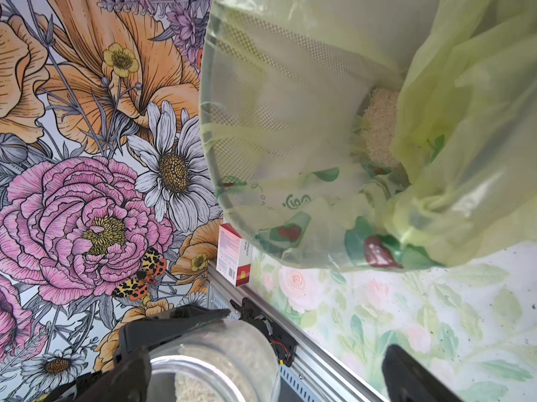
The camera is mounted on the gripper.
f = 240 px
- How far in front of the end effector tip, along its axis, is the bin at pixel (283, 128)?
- 0.225m
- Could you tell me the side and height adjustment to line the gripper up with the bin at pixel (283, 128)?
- right 0.016m, then up 0.055m
